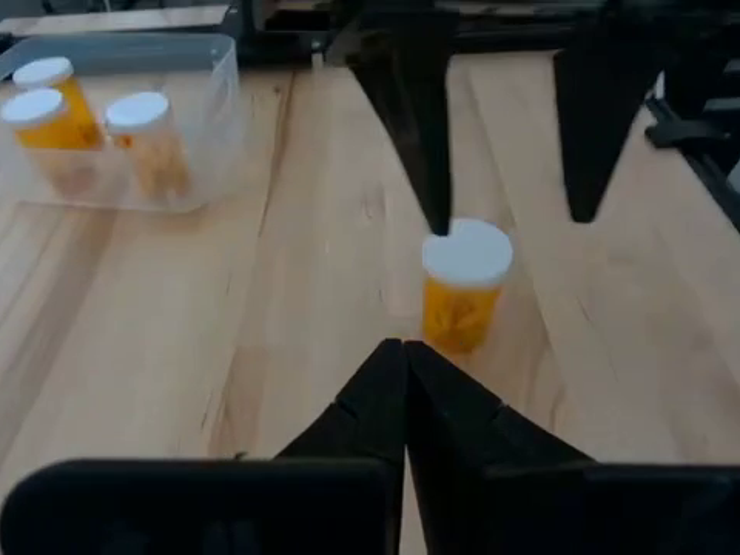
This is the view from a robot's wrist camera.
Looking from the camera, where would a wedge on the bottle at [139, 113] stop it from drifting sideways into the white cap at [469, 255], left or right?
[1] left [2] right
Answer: 2
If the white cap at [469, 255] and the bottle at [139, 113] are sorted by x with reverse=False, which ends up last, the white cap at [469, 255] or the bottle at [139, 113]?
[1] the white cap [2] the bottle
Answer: 1
